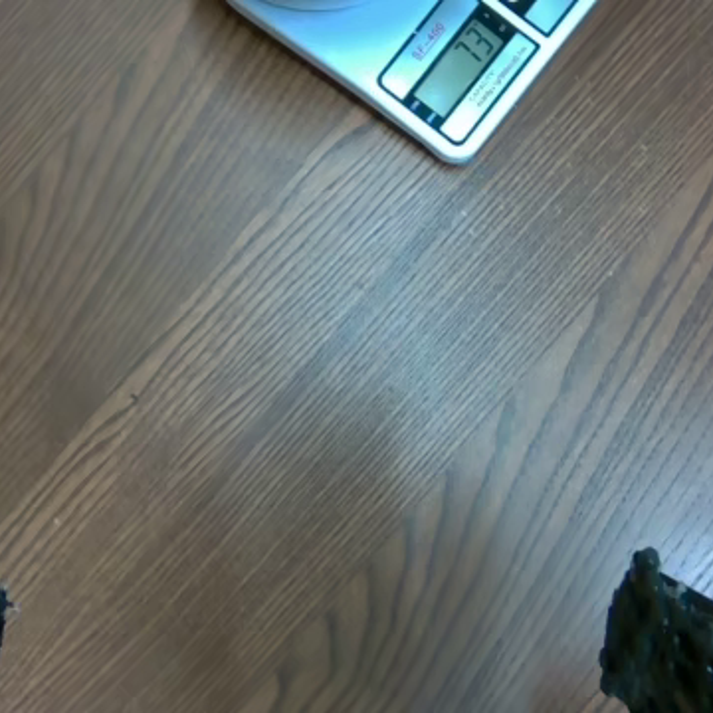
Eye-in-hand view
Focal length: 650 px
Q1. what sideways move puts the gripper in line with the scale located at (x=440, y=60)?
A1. 6.6 cm to the right.

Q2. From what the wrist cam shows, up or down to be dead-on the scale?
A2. Up.

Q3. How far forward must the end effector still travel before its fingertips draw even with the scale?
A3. 29.2 cm.

